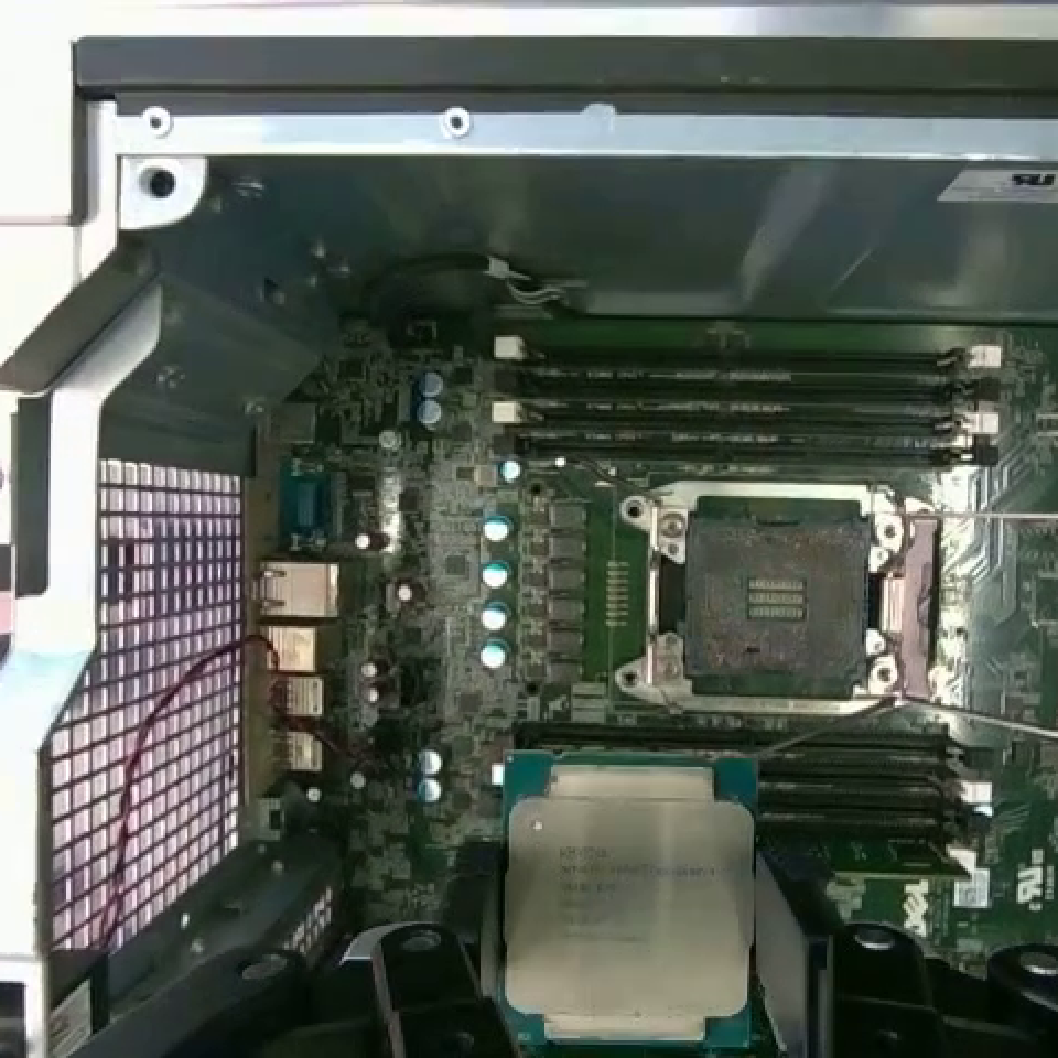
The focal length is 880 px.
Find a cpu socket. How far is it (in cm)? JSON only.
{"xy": [792, 594], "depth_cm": 28.6}
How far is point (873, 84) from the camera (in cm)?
13.6
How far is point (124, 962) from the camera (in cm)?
18.9
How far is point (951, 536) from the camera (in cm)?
28.6
